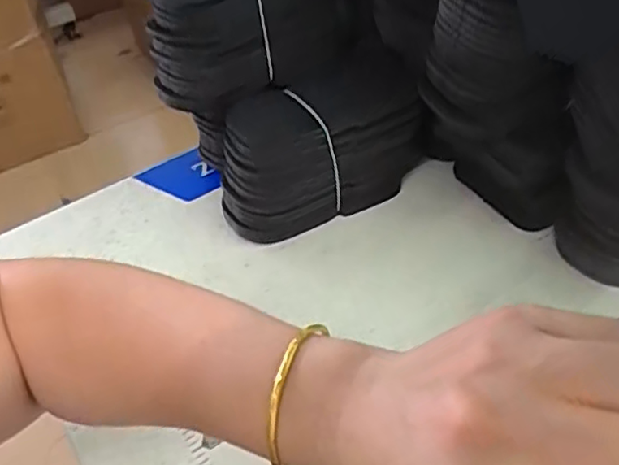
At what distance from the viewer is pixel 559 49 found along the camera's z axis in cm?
39.5

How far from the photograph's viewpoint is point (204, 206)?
575 millimetres

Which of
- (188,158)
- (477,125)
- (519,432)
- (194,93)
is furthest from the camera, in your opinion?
(188,158)

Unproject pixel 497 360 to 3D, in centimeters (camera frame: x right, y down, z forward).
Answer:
(5.0, 3.4, 16.8)

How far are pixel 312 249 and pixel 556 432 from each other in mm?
372

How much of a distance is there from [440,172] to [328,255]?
148mm

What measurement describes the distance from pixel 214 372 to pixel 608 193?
12.27 inches

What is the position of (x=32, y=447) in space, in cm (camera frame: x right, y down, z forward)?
(-50.8, 39.5, 116.4)

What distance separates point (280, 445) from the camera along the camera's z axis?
22.8 centimetres

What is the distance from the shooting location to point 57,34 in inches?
101.59

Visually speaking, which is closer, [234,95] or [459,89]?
[459,89]

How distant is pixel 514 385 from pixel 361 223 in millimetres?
379

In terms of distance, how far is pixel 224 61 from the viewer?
48.5cm

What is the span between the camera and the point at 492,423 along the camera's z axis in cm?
15.4

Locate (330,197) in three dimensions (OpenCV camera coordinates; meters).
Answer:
(0.017, -0.029, 0.521)

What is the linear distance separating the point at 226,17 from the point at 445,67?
0.167 meters

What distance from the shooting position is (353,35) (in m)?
0.536

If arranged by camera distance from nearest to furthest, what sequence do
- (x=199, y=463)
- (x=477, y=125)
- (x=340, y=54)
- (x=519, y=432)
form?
(x=519, y=432), (x=199, y=463), (x=477, y=125), (x=340, y=54)

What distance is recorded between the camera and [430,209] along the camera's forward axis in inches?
21.44

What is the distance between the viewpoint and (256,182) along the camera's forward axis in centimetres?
48.8

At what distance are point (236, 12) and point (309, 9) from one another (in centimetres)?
6.5

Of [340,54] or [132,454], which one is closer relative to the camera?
[132,454]

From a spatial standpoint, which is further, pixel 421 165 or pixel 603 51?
pixel 421 165
